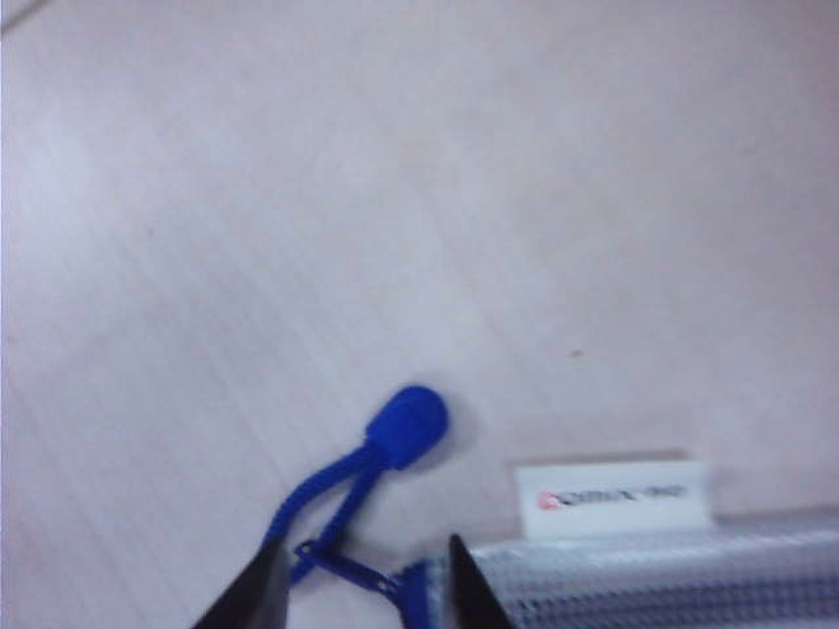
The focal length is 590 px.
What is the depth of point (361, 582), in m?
0.139
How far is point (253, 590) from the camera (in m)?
0.081
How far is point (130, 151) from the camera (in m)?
0.161
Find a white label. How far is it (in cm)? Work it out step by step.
Pixel: (615, 495)
Edges: (519, 503), (707, 490)
Apparent span = √((707 − 519)² + (503 − 490)²) = 188 px
Real span ≈ 4.1 cm
Distance from the camera = focal length × real span / apparent span = 590 × 4.1 / 188 = 12.9 cm
